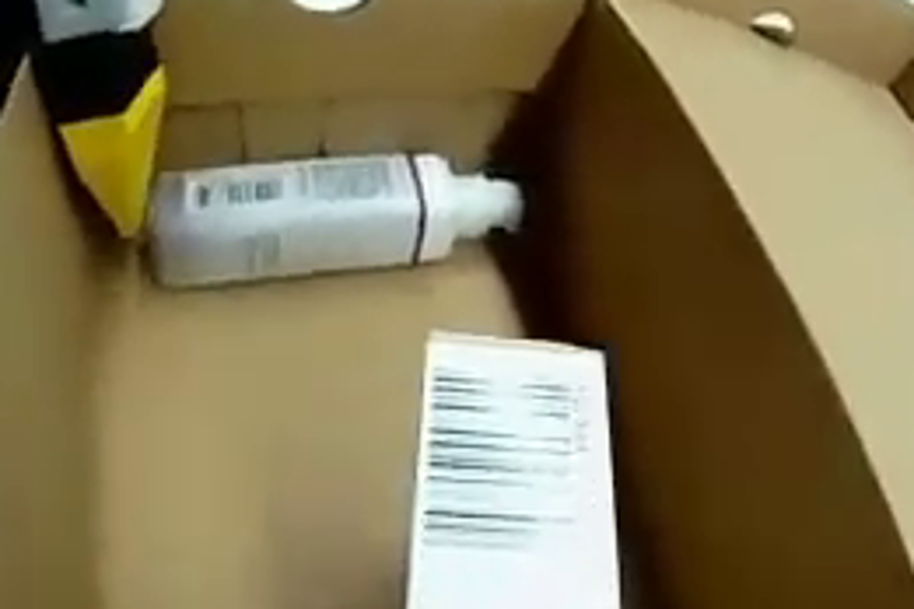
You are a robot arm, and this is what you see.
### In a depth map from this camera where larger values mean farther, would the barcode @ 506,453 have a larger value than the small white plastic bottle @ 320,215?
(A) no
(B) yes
A

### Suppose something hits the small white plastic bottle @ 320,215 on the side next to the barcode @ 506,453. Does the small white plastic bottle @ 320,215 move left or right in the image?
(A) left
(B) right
A

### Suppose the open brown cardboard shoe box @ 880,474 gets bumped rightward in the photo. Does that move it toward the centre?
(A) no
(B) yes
A

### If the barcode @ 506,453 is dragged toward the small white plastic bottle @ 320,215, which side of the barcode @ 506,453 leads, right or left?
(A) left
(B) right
A

